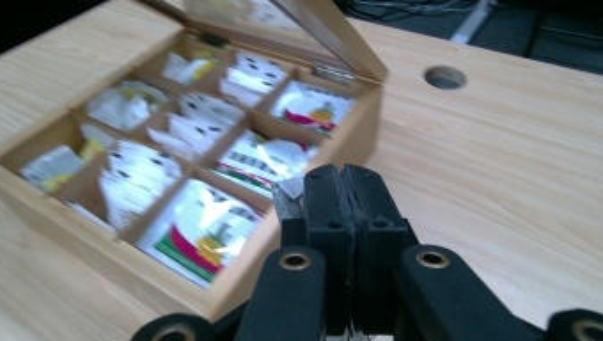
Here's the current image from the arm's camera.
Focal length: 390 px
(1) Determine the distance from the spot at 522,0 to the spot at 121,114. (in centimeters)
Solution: ~219 cm
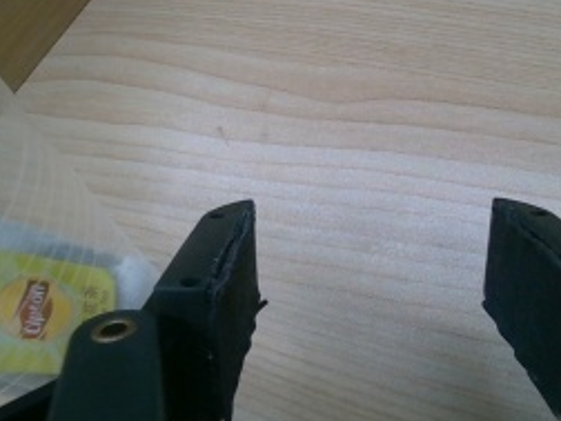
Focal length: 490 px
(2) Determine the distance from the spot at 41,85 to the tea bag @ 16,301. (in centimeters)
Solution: ~12 cm
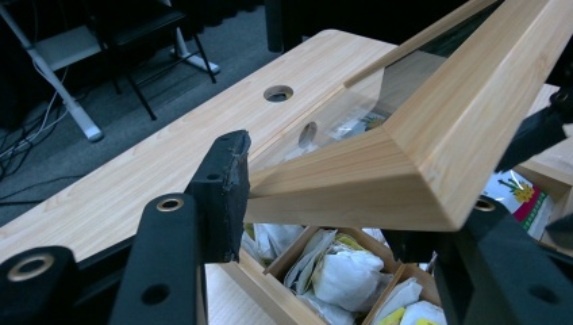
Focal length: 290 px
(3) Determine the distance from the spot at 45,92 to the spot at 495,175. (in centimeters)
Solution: ~224 cm
